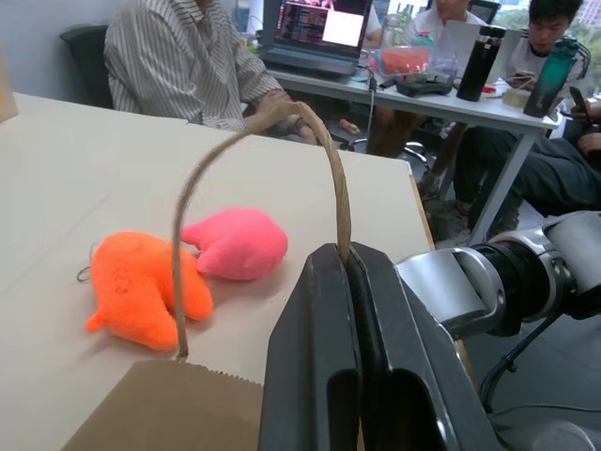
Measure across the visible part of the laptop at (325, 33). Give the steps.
Actual size ≈ 36.5 cm
Edges: (265, 27), (363, 38)
Size in the image = sqrt((363 - 265)^2 + (38 - 27)^2) = 99 px
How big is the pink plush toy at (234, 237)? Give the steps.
Actual size ≈ 7.7 cm
Edges: (223, 211), (252, 279)
Size in the image = sqrt((252 - 223)^2 + (279 - 211)^2) = 74 px
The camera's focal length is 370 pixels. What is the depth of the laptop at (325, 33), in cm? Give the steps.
Depth = focal length * actual size / size in the image = 370 * 36.5 / 99 = 136.4 cm
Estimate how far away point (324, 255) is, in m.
0.086
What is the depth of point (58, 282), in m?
0.371
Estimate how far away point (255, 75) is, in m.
1.141
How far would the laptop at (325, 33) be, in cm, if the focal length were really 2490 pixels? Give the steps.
Depth = focal length * actual size / size in the image = 2490 * 36.5 / 99 = 918.0 cm
